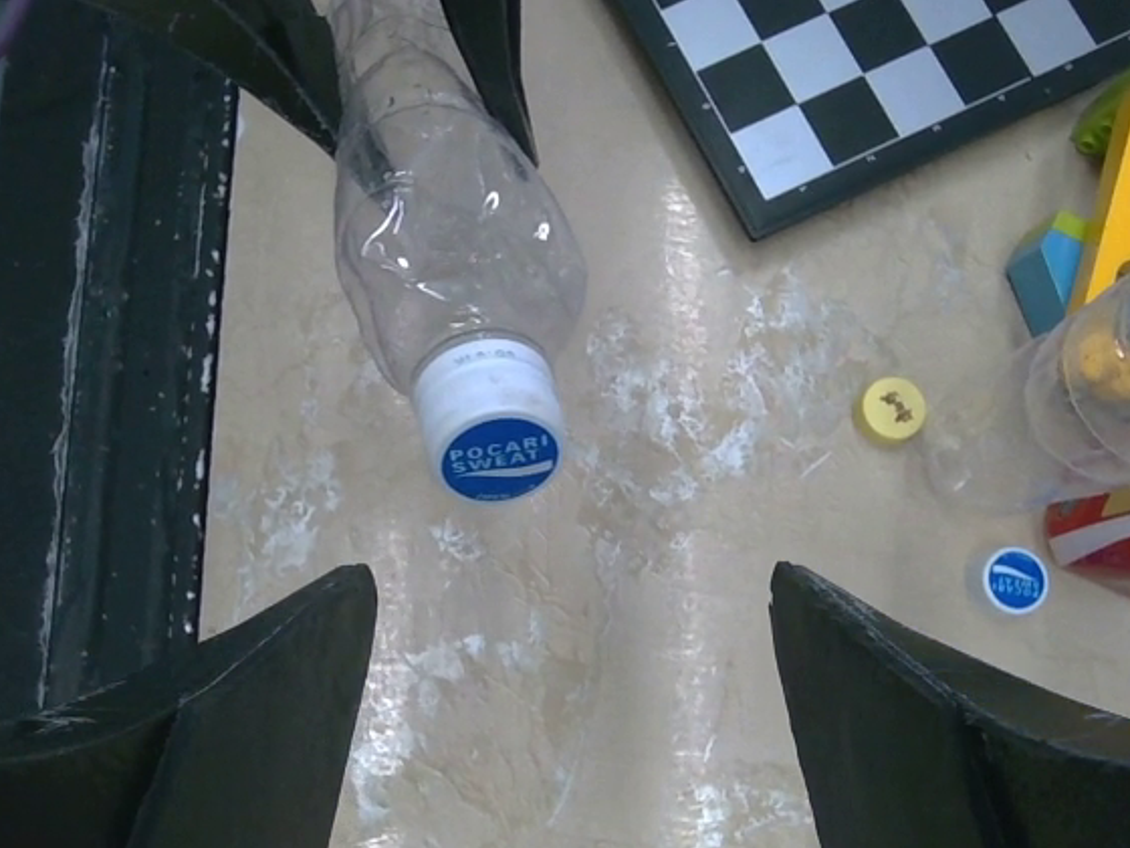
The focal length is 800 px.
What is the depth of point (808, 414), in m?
0.366
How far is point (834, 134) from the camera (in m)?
0.364
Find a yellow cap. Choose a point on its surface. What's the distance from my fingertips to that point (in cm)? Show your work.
Where the fingertips would meet: pixel (571, 584), depth ≈ 14.9 cm
Yellow cap: pixel (892, 406), depth ≈ 35.6 cm
Ahead = object depth − fingertip depth = 35.6 − 14.9 = 20.7 cm
Right of the fingertips ≈ 14.3 cm
Down from the fingertips ≈ -5.5 cm
Straight-line distance = √(ahead² + right² + down²) = √(20.7² + 14.3² + (-5.5)²) = 25.8 cm
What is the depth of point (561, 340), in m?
0.192
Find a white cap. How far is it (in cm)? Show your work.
Position in the image: (485, 396)
Opposite edges: (470, 341), (511, 497)
Size in the image = √((511 − 470)² + (497 − 341)²) = 161 px
True size ≈ 3.4 cm
Distance = focal length × true size / size in the image = 800 × 3.4 / 161 = 16.9 cm
